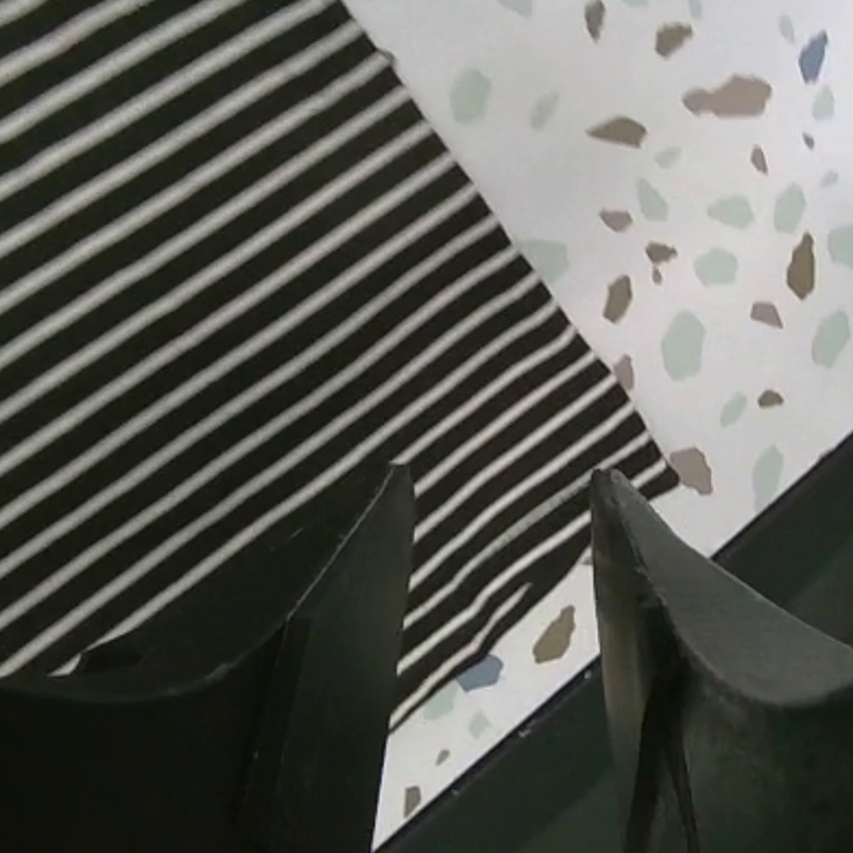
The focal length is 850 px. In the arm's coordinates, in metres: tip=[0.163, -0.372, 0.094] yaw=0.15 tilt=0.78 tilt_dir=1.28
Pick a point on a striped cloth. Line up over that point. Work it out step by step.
Striped cloth: pixel (171, 271)
Going straight down, the gripper lands at: (387, 392)
Gap right in the image ~ -0.051 m
Gap up in the image ~ 0.033 m
Image right, in the arm's axes = (cos(yaw), sin(yaw)) = (cos(0.15), sin(0.15)) = (0.989, 0.149)
Image up, in the arm's axes = (-sin(yaw), cos(yaw)) = (-0.149, 0.989)
Move = gap right * image right + gap up * image up = -0.051 * (0.989, 0.149) + 0.033 * (-0.149, 0.989) = (-0.055, 0.025) m
Goal = tip + move = (0.163, -0.372) + (-0.055, 0.025) = (0.108, -0.347) m
Distance to move = sqrt((-0.055)**2 + 0.025**2) = 0.060 m
Already lined up (within 0.02 m)? 0.060 >= 0.02, so no
